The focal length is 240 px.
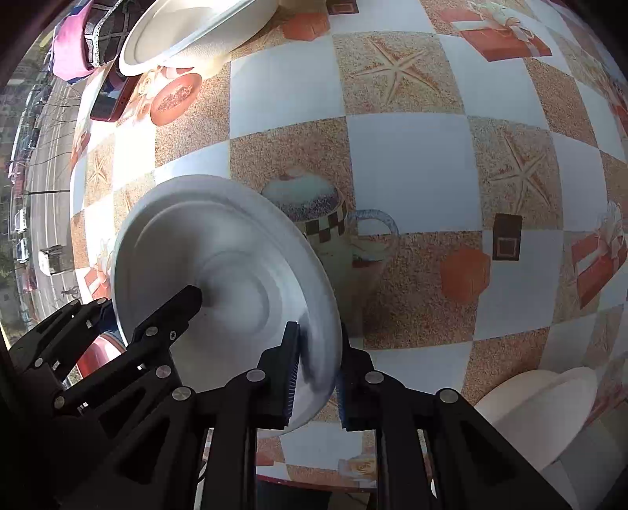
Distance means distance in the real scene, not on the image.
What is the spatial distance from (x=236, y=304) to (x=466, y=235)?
132 mm

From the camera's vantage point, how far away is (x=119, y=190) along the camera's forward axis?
144mm

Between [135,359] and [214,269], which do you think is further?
[214,269]

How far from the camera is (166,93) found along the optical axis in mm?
119

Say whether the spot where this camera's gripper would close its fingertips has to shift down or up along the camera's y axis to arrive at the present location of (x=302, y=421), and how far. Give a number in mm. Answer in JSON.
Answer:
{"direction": "down", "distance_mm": 37}

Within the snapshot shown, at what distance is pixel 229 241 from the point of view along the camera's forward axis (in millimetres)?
122

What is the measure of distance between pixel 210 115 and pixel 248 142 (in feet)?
0.121

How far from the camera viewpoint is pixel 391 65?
0.300 ft

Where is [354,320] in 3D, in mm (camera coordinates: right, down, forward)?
(20, 28, 124)

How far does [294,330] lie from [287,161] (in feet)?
0.272

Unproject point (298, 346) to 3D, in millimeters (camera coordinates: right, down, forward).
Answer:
(-8, 34, 101)

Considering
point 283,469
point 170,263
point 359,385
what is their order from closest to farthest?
point 359,385 < point 170,263 < point 283,469

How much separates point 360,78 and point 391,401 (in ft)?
0.474

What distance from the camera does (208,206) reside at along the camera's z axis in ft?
0.343

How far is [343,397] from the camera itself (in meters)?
0.073

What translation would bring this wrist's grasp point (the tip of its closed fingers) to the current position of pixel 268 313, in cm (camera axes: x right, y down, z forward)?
(-2.8, -1.1, 0.4)

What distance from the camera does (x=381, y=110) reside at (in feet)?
0.326

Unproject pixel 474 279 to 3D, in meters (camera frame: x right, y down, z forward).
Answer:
(0.082, 0.006, 0.106)

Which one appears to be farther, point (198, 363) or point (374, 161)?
point (198, 363)

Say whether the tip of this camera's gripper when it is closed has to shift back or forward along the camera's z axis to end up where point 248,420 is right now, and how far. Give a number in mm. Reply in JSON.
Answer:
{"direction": "back", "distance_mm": 72}

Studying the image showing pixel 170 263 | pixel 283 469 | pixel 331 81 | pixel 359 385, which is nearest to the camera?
pixel 359 385

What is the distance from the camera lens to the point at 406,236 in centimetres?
11.0

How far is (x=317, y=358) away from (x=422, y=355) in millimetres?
67

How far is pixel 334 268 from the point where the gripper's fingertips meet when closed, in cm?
3.8

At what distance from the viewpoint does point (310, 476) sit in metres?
0.163

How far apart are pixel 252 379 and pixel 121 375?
0.068 metres
